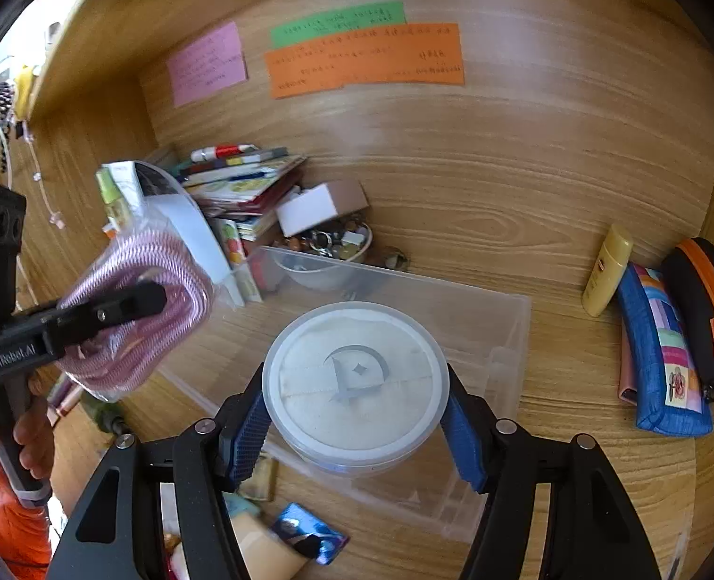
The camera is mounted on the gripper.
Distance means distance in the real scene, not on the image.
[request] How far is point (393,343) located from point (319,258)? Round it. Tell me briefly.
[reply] 17cm or so.
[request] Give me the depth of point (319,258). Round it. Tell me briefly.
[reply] Depth: 25cm.
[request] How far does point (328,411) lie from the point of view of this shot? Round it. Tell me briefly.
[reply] Point (328,411) sits about 8cm away.
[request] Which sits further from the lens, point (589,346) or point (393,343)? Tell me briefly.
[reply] My answer is point (589,346).
